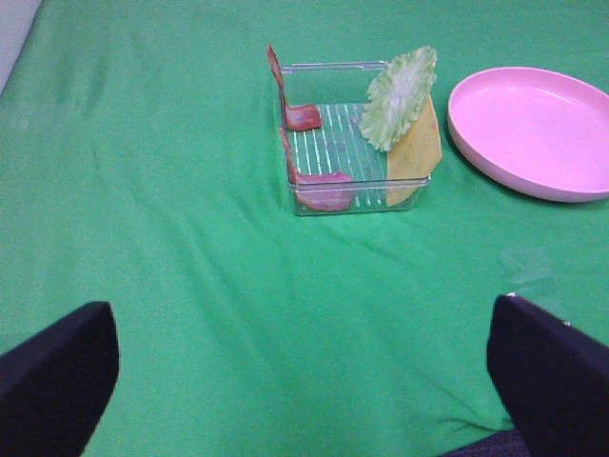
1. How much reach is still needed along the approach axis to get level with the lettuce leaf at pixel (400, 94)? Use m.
0.410 m
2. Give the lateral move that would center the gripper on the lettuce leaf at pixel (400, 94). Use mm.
right: 110 mm
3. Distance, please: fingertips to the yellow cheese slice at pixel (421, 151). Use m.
0.357 m
